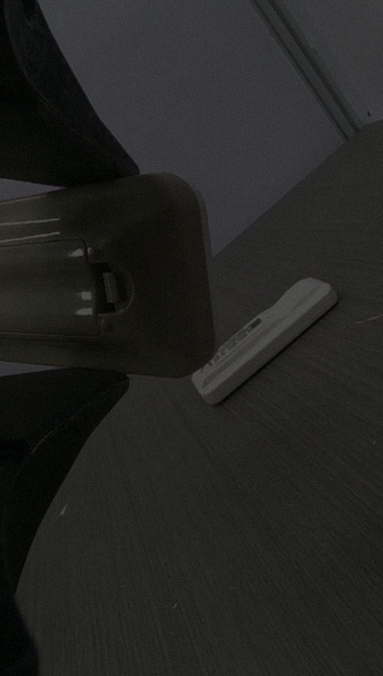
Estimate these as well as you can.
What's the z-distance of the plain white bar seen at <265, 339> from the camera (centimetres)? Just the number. 40.4
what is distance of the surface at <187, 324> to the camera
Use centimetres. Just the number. 12.4
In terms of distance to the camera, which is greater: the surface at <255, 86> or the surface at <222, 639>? surface at <255, 86>
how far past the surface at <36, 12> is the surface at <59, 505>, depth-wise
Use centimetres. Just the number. 38.3
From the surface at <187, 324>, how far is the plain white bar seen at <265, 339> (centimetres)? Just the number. 28.6
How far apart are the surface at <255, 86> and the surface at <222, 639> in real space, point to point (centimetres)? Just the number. 77.5
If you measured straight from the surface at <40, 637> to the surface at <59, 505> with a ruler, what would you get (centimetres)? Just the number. 13.4
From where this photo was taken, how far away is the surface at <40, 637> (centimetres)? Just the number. 33.3
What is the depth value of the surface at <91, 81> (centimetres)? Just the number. 74.0
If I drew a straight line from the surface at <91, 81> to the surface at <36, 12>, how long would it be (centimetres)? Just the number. 75.3
